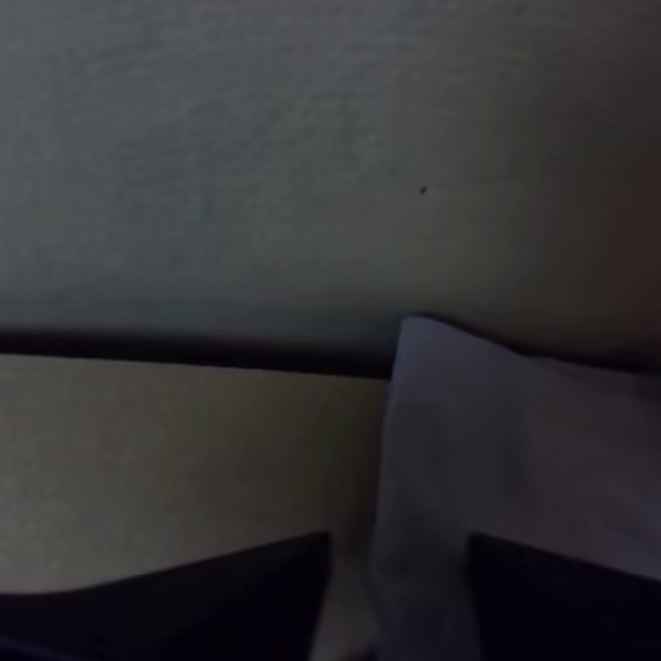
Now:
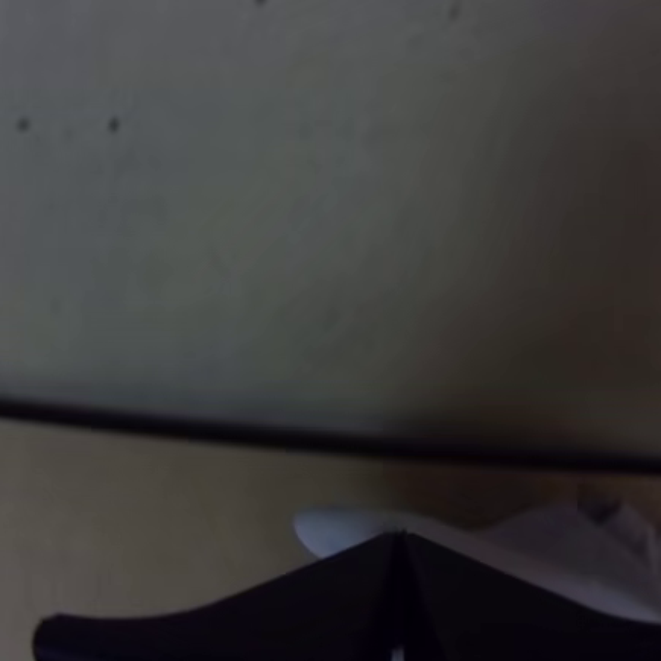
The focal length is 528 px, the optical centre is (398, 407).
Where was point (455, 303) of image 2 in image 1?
[569, 91]
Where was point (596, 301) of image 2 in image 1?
out of view
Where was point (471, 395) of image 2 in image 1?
[585, 279]
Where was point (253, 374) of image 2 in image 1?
[235, 245]
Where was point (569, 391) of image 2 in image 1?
out of view
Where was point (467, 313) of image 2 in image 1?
[589, 115]
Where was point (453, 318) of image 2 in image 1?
[566, 123]
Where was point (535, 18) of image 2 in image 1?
out of view
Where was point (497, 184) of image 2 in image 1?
out of view
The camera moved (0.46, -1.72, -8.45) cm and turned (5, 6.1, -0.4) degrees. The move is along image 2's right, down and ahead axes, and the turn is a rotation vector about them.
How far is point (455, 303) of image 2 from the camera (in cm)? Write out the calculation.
In image 1: (569, 91)
Lens distortion: too large to triangulate
Depth ~ 17.6 cm
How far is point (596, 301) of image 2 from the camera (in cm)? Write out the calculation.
In image 1: out of view, so can't triangulate
Depth ~ 17.5 cm
